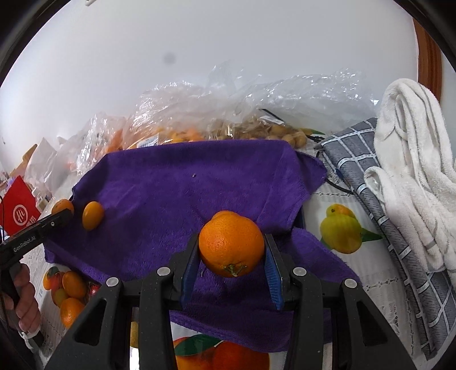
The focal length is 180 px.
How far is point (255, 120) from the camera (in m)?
0.256
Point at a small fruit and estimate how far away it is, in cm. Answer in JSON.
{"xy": [94, 212], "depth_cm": 17.7}
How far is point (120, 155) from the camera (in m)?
0.264
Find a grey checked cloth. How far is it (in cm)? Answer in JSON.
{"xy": [349, 150], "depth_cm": 18.5}
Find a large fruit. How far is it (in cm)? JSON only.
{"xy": [231, 243], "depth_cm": 9.3}
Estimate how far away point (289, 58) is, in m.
0.244
